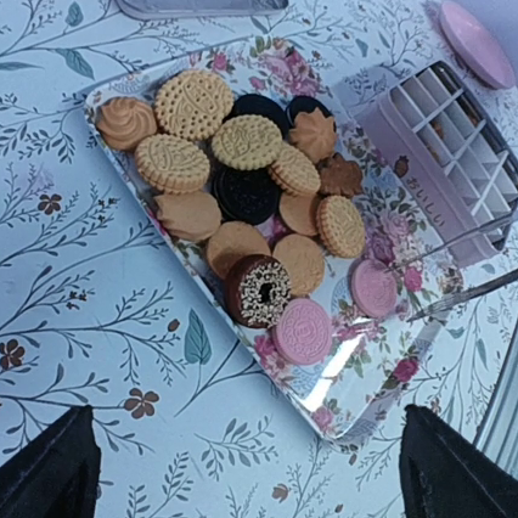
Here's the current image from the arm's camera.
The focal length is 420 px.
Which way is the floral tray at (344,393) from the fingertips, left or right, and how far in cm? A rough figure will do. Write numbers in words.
Right by seven centimetres.
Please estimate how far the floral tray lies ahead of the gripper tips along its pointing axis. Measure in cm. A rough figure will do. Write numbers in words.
Thirteen centimetres.
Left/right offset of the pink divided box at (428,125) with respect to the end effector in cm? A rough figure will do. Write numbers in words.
Right by sixteen centimetres.
